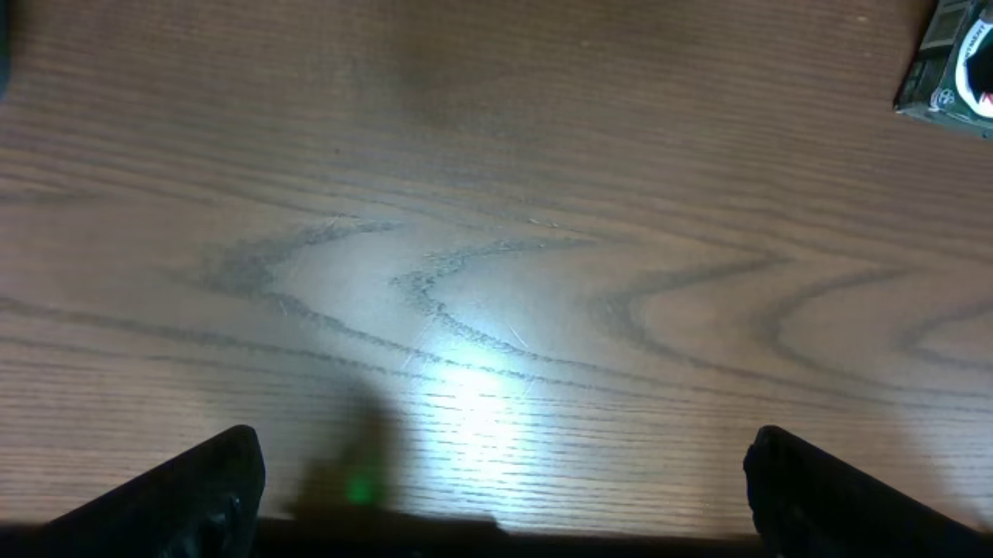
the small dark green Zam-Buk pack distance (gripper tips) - 302 mm
